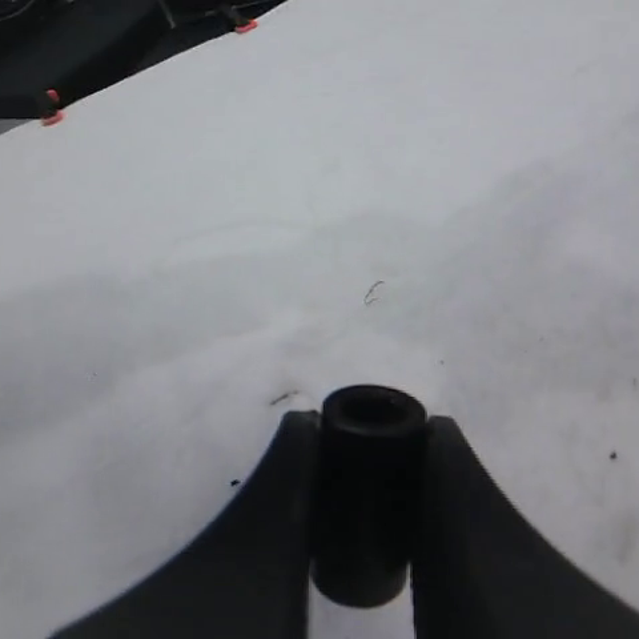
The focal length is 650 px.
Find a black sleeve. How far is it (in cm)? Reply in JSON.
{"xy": [366, 513], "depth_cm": 10.6}
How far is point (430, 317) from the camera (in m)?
0.312
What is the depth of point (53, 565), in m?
0.266
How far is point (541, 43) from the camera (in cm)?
47.5
